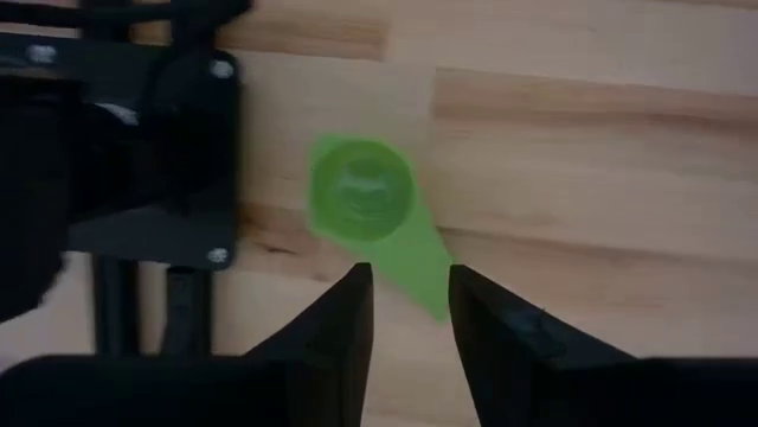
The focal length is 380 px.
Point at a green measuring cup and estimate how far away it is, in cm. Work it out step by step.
Pixel: (367, 209)
Edges: (311, 159), (452, 259)
Size in pixels = √((452 - 311)² + (259 - 159)²) = 173 px
Actual size ≈ 9.7 cm
Depth = focal length × actual size / size in pixels = 380 × 9.7 / 173 = 21.3 cm
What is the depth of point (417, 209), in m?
0.210
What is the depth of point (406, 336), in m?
0.255
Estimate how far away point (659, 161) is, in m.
0.218
